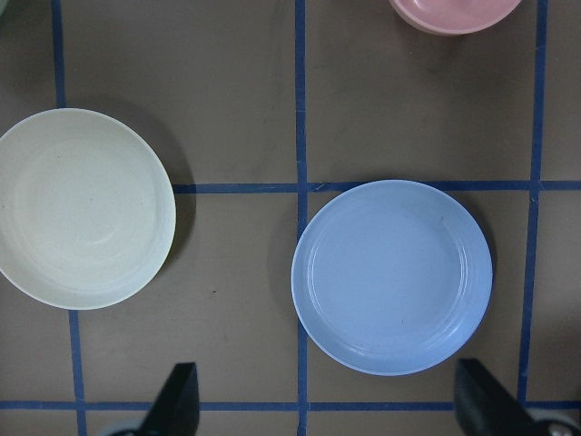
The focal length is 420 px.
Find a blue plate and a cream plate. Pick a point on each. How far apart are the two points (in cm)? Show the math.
Blue plate: pixel (392, 275), depth ~ 44.5 cm
Cream plate: pixel (84, 207), depth ~ 43.9 cm
Difference across the image ~ 33.1 cm
Depth difference = 44.5 - 43.9 = 0.6 cm
Total distance = sqrt(difference across the image**2 + depth difference**2) = sqrt(33.1**2 + 0.6**2) = 33.1 cm
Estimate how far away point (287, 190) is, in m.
0.440
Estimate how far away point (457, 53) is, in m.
0.422
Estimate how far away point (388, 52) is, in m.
0.423
